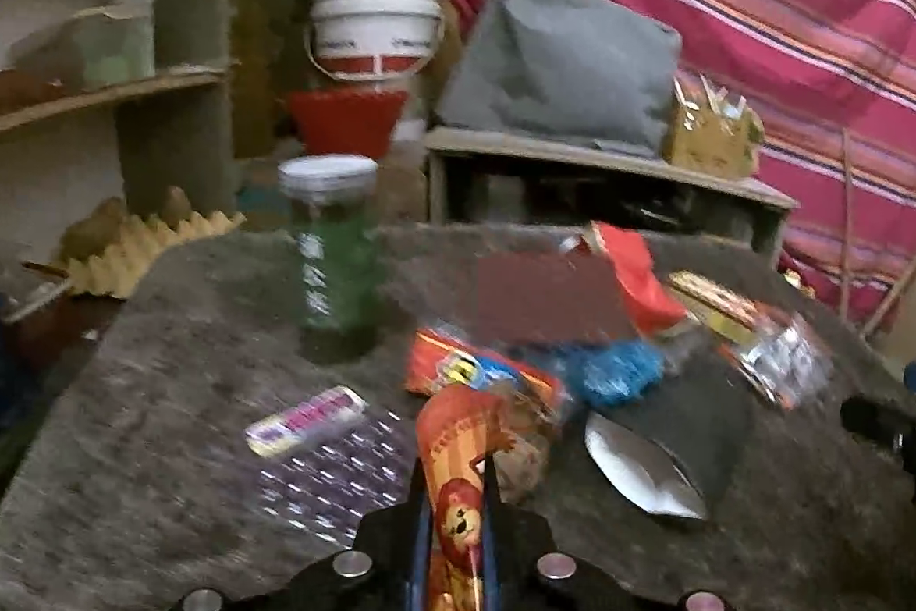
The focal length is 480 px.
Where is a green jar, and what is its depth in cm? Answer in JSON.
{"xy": [328, 190], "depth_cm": 25.8}
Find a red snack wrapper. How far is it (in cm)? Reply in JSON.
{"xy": [459, 423], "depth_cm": 11.5}
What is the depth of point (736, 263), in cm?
51.0
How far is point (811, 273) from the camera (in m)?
1.229
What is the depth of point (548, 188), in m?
1.033
